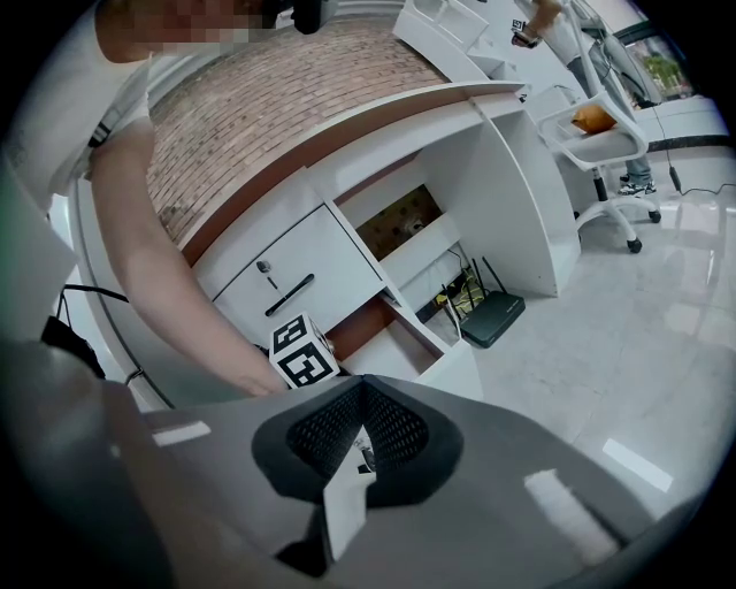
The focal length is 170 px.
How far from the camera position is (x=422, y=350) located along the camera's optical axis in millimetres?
356

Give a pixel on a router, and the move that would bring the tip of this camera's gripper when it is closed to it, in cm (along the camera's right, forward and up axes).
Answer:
[493, 319], offset (48.4, 46.8, -4.6)

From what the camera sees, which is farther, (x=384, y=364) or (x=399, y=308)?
(x=384, y=364)

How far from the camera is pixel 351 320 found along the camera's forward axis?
424 mm

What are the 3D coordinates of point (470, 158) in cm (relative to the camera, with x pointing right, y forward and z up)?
(33.0, 42.9, 43.1)

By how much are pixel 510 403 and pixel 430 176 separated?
2.934 ft

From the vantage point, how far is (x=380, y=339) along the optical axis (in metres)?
0.443

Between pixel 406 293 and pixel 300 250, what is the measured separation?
64.0 cm

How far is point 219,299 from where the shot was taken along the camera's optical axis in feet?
0.883

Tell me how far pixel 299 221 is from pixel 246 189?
0.325 feet

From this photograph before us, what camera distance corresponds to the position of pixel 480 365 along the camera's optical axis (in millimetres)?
519

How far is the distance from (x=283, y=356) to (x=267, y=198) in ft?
0.838

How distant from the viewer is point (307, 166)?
10.43 inches

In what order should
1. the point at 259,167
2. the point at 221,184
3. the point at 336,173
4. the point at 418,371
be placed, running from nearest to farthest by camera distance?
the point at 259,167 → the point at 336,173 → the point at 418,371 → the point at 221,184

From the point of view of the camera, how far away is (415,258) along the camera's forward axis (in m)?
0.754

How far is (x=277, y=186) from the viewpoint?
0.255m

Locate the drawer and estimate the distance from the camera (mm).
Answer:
[403, 346], 394 mm

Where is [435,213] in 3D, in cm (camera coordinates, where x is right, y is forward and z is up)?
(36.8, 86.9, 43.2)

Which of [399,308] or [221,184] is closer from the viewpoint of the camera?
[399,308]
